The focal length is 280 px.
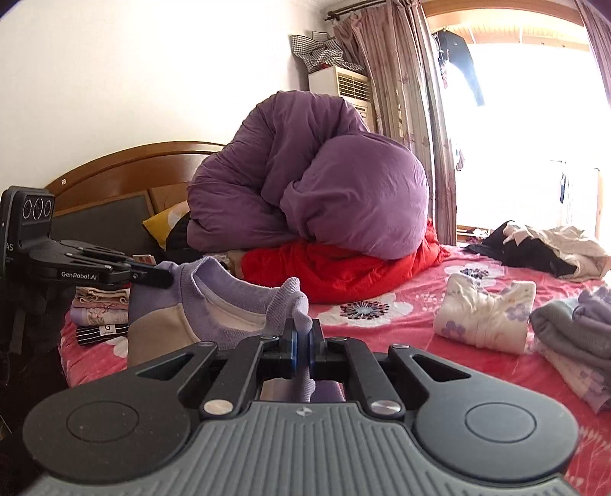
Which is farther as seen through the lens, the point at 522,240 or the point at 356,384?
the point at 522,240

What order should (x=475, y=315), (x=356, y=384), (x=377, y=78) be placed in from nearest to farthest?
1. (x=356, y=384)
2. (x=475, y=315)
3. (x=377, y=78)

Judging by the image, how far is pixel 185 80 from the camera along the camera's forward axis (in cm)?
134.0

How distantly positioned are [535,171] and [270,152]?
316.1cm

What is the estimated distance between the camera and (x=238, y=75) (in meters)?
1.596

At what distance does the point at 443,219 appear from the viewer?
2.052 meters

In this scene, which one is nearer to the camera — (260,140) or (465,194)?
(260,140)

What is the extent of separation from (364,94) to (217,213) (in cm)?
184.1

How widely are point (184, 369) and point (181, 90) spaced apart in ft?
5.735

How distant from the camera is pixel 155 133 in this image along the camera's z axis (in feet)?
4.211

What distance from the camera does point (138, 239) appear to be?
3.755 feet

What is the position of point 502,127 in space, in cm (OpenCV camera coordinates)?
(229.0, -148.5, 238.4)

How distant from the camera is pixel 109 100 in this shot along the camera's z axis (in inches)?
41.10

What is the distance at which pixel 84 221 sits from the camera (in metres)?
0.992

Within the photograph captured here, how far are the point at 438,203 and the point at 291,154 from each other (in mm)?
1633

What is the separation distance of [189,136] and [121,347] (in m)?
1.275

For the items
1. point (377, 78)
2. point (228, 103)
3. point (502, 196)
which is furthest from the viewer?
point (502, 196)

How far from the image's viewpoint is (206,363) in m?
0.080

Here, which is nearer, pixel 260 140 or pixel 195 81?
pixel 260 140

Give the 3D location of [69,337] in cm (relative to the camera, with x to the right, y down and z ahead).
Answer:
(-69.6, 23.7, 61.6)

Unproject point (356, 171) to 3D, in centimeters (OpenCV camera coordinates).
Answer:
(14.2, -22.6, 71.2)

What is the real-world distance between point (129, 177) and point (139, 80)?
57.5 centimetres

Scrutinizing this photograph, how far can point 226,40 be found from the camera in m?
1.464
